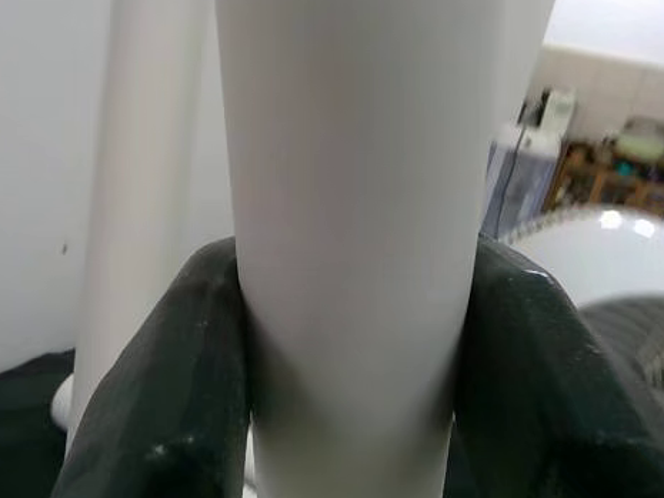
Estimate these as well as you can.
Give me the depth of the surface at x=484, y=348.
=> 7.2 cm.
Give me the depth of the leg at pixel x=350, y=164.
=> 6.0 cm.
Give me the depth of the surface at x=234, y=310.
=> 7.2 cm.
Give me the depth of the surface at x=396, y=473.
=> 8.1 cm.
